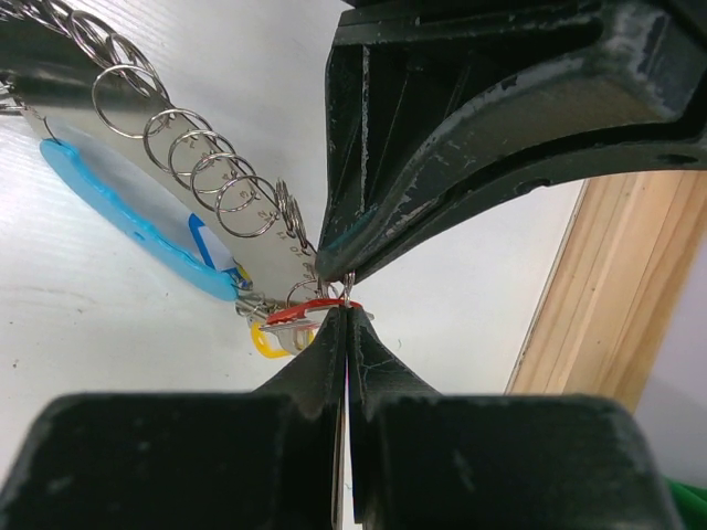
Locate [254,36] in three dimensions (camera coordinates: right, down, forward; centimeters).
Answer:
(-5.8, -13.4, 25.0)

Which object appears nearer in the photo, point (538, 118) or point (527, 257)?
point (538, 118)

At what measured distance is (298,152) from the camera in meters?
0.282

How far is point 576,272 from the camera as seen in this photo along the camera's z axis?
18.00 inches

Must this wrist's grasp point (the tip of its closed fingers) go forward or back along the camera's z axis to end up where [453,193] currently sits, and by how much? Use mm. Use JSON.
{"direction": "back", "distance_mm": 35}

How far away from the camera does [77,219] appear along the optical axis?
0.224 m

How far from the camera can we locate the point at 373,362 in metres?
0.094

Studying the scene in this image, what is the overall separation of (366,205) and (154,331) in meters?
0.186

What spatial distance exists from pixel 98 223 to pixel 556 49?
234 mm

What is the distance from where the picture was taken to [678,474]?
53.4cm

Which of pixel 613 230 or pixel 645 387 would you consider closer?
pixel 613 230

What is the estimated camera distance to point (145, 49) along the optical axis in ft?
0.729

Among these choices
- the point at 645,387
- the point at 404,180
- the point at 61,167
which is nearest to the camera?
the point at 404,180

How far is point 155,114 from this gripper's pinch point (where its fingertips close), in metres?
0.101

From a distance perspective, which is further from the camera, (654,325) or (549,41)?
(654,325)

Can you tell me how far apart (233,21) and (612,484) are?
27.6cm

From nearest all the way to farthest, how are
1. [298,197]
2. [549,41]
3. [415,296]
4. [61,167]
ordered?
[549,41]
[61,167]
[298,197]
[415,296]

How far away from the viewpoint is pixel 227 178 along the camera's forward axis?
0.164 metres

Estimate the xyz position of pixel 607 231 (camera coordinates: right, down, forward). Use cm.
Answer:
(26.2, -3.6, 44.2)

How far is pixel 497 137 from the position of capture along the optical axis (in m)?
0.083

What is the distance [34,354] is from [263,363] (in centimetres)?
13.4

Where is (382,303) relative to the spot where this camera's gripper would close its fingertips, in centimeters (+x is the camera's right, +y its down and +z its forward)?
(2.6, 1.3, 20.4)

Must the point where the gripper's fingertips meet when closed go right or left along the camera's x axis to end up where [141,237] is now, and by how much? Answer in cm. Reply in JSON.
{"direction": "left", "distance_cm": 10.9}

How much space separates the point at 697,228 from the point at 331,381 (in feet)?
2.231

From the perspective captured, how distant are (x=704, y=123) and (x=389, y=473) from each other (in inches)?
3.17

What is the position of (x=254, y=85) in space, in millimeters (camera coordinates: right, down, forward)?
(-59, -108, 257)

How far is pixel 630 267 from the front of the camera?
574 millimetres
